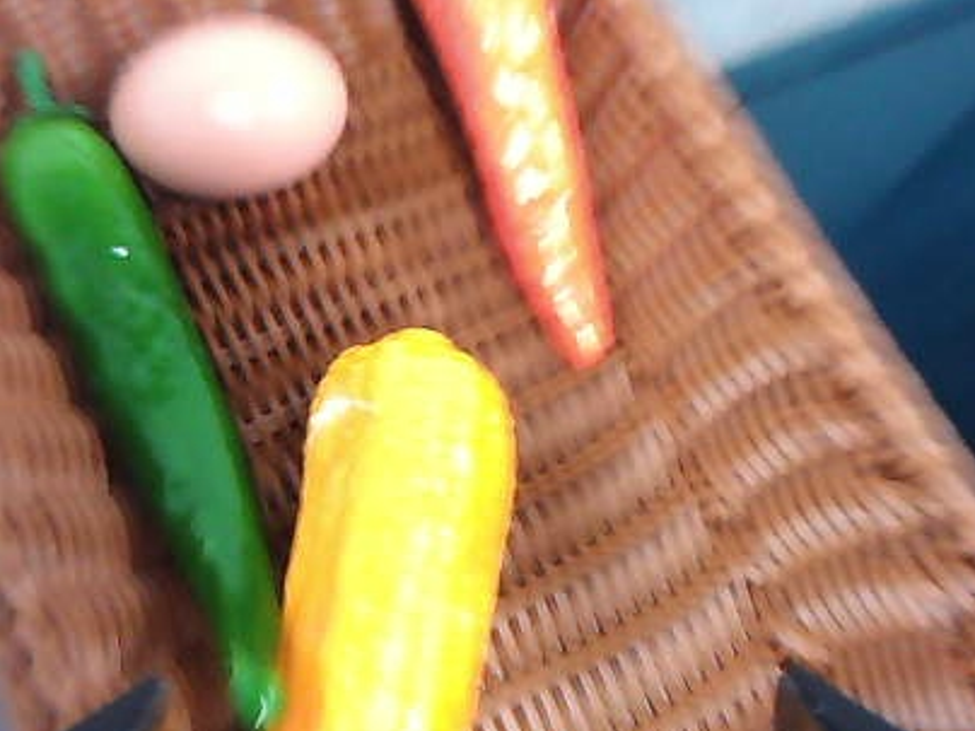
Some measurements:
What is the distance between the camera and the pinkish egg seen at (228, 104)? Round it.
27cm from the camera.

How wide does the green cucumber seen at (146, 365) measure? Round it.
Around 3cm across.

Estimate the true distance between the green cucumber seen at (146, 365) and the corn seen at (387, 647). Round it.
approx 9cm

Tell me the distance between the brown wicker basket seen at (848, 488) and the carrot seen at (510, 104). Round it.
I'd say 12cm.

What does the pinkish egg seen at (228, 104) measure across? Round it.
It measures about 6cm.

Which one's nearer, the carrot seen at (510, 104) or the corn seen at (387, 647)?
Should be the corn.

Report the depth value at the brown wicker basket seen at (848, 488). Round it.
I'd say 25cm.

